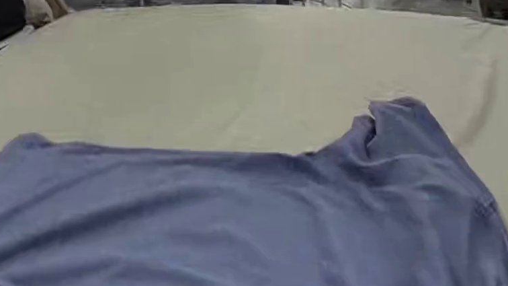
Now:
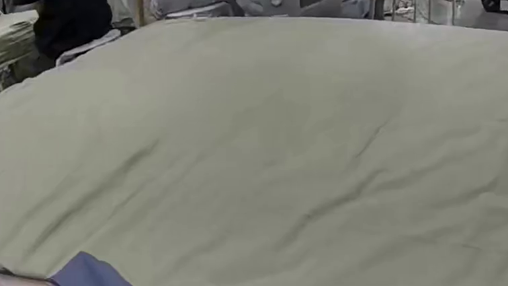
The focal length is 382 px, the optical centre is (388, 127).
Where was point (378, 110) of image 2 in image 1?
[249, 89]
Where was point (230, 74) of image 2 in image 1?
[124, 63]
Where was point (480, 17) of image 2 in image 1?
[396, 0]
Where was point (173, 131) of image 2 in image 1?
[68, 119]
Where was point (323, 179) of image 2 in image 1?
[187, 153]
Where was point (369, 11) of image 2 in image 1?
out of view
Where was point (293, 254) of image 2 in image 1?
[152, 217]
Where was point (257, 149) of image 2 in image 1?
[136, 130]
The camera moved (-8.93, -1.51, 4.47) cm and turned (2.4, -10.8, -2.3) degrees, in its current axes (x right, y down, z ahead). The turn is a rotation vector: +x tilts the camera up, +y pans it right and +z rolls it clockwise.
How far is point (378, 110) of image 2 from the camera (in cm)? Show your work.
Same point in image 1: (249, 89)
Lens distortion: too large to triangulate
Depth by eye ≈ 55.9 cm
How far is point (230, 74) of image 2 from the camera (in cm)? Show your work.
Same point in image 1: (124, 63)
Lens distortion: too large to triangulate
Depth by eye ≈ 70.3 cm
